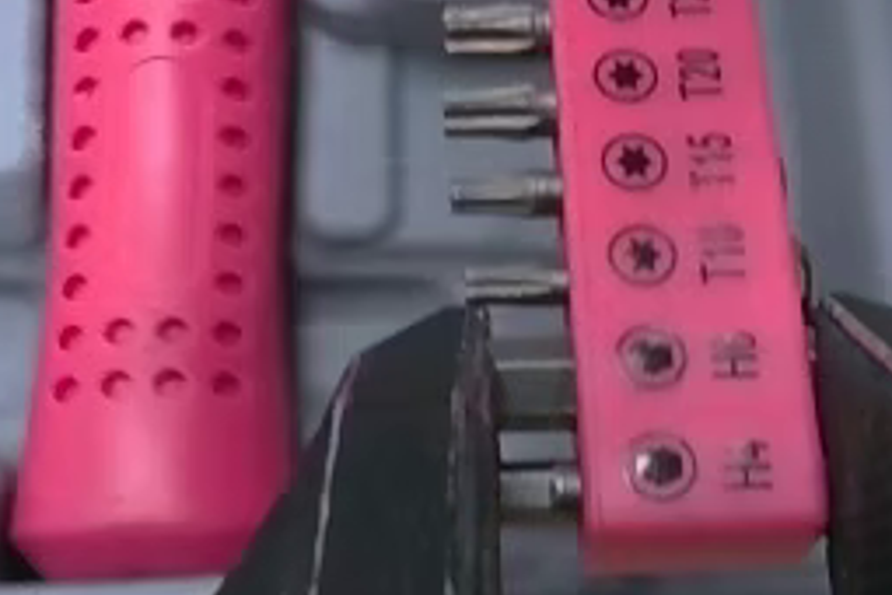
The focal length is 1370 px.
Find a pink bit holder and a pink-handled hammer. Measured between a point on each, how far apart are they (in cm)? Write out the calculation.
Pink bit holder: at (666, 243), depth ≈ 9.7 cm
Pink-handled hammer: at (176, 78), depth ≈ 11.7 cm
Difference in the image plane ≈ 4.3 cm
Depth difference = 11.7 - 9.7 = 2.0 cm
Straight-line distance = sqrt(difference in the image plane^2 + depth difference^2) = sqrt(4.3^2 + 2.0^2) = 4.7 cm
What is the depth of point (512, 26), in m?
0.116
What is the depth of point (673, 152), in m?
0.100
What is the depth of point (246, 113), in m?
0.118
